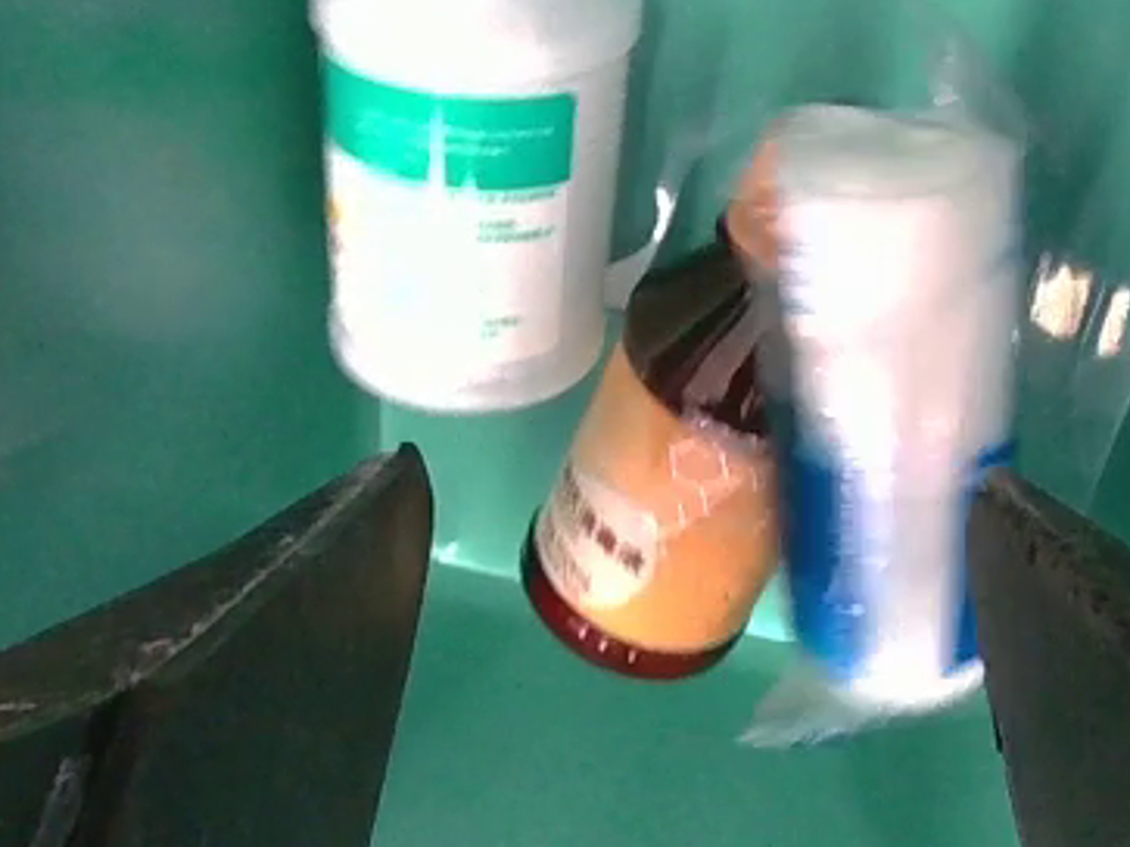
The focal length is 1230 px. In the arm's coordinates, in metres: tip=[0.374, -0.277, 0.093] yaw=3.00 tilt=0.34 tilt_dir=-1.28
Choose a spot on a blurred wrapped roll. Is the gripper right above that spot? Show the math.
Blurred wrapped roll: pixel (888, 412)
Spot straight below the gripper: (729, 334)
Error right in the picture ≈ 0.023 m
Error up in the picture ≈ 0.009 m (as if seen from straight overhead; perspective puts the point's pixel below the landing spot)
Picture right, in the arm's axes = (cos(yaw), sin(yaw)) = (cos(3.00), sin(3.00)) = (-0.990, 0.141)
Picture up, in the arm's axes = (-sin(yaw), cos(yaw)) = (-0.141, -0.990)
Move = error right * picture right + error up * picture up = 0.023 * (-0.990, 0.141) + 0.009 * (-0.141, -0.990) = (-0.024, -0.006) m
New position = tip + move = (0.374, -0.277) + (-0.024, -0.006) = (0.350, -0.283) m
Length of the move = sqrt((-0.024)^2 + (-0.006)^2) = 0.025 m
Lined up (within 0.02 m)? 0.025 >= 0.02, so no
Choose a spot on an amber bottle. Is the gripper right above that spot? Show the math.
Amber bottle: pixel (652, 506)
Spot straight below the gripper: (729, 334)
Error right in the picture ≈ -0.010 m
Error up in the picture ≈ -0.028 m
Picture right, in the arm's axes = (cos(yaw), sin(yaw)) = (cos(3.00), sin(3.00)) = (-0.990, 0.141)
Picture up, in the arm's axes = (-sin(yaw), cos(yaw)) = (-0.141, -0.990)
Move = error right * picture right + error up * picture up = -0.010 * (-0.990, 0.141) + (-0.028) * (-0.141, -0.990) = (0.014, 0.026) m
New position = tip + move = (0.374, -0.277) + (0.014, 0.026) = (0.388, -0.251) m
Length of the move = sqrt(0.014^2 + 0.026^2) = 0.030 m
Lined up (within 0.02 m)? 0.030 >= 0.02, so no
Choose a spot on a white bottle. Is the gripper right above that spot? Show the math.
White bottle: pixel (474, 70)
Spot straight below the gripper: (729, 334)
Error right in the picture ≈ -0.033 m
Error up in the picture ≈ 0.039 m
Picture right, in the arm's axes = (cos(yaw), sin(yaw)) = (cos(3.00), sin(3.00)) = (-0.990, 0.141)
Picture up, in the arm's axes = (-sin(yaw), cos(yaw)) = (-0.141, -0.990)
Move = error right * picture right + error up * picture up = -0.033 * (-0.990, 0.141) + 0.039 * (-0.141, -0.990) = (0.027, -0.043) m
New position = tip + move = (0.374, -0.277) + (0.027, -0.043) = (0.401, -0.320) m
Length of the move = sqrt(0.027^2 + (-0.043)^2) = 0.051 m
Lined up (within 0.02 m)? 0.051 >= 0.02, so no
